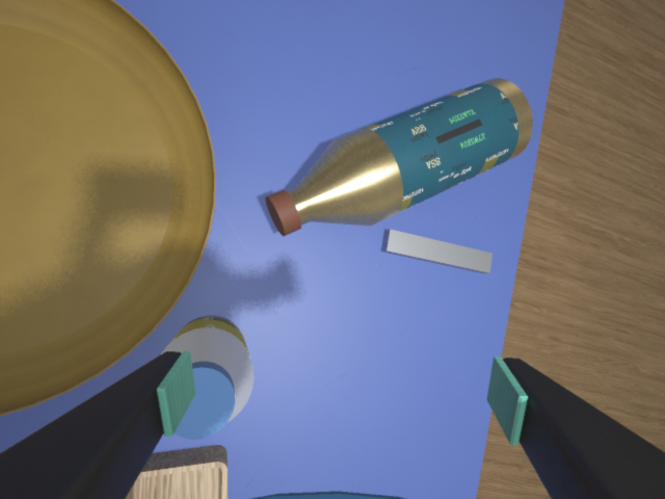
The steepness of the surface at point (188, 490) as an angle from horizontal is 0°.
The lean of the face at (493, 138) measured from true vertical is 67°.
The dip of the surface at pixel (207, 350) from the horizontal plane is 62°.
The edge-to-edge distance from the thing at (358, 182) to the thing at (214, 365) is 70mm.
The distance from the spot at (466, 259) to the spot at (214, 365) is 234mm.
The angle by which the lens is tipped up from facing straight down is 16°.
